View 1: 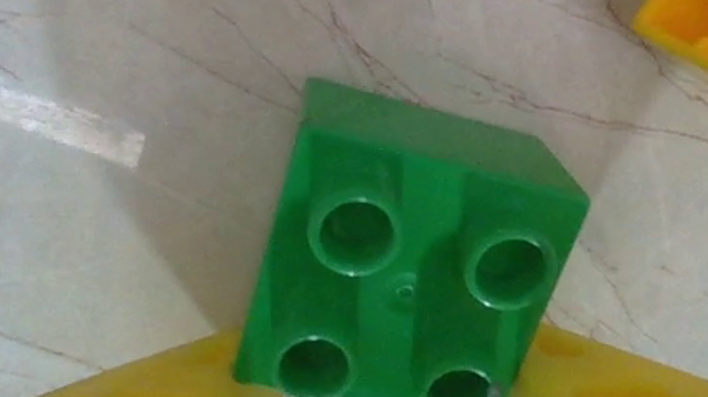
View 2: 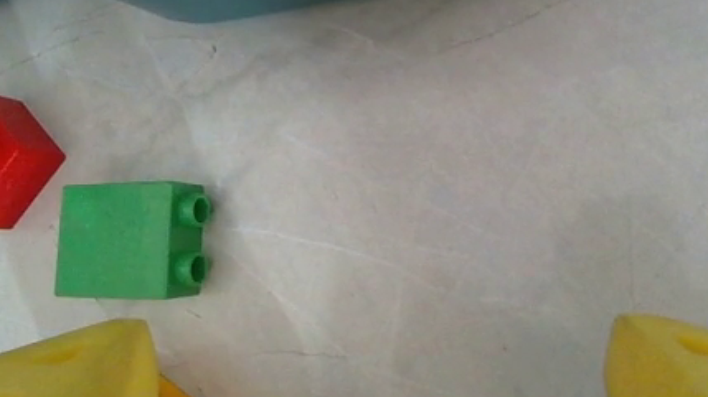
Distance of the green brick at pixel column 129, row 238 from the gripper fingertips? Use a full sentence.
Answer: The Euclidean distance from the gripper fingertips to the green brick at pixel column 129, row 238 is 4.2 inches.
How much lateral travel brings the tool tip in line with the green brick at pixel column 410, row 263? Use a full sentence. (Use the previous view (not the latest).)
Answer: Centering the tool tip on the green brick at pixel column 410, row 263 calls for a sideways translation of 0.1 inches right.
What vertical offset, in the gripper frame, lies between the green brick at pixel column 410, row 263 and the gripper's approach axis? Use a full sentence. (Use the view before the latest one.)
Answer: Seen from the wrist camera, the green brick at pixel column 410, row 263 sits off the gripper axis vertically, at 1.1 inches up.
